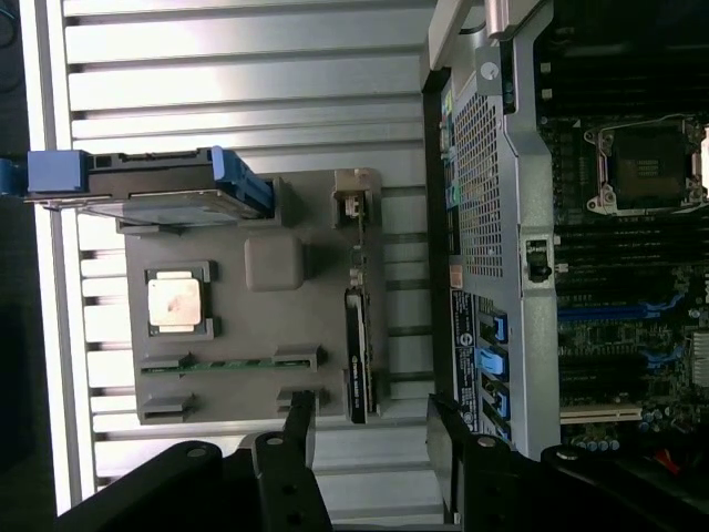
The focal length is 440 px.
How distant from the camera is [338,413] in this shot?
14.70 inches

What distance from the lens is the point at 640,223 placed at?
35.3 centimetres

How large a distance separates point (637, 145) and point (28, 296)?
1464 mm

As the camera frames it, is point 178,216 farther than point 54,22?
No

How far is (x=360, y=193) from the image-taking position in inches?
10.71

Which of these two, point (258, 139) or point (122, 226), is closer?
point (122, 226)

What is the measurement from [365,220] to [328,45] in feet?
0.54

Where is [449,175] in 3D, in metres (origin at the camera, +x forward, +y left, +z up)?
(0.341, -0.075, 0.075)

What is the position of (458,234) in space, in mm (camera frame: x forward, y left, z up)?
(324, -78, 27)

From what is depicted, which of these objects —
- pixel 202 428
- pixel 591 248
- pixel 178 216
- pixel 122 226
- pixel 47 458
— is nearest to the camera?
pixel 178 216

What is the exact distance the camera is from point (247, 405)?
0.37 m

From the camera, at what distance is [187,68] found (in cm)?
37.1

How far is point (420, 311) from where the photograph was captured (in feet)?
1.24

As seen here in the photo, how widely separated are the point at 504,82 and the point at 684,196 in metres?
0.23

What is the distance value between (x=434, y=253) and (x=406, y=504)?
222 mm

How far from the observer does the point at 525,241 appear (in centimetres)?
20.6

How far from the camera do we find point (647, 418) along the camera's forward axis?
0.35 meters
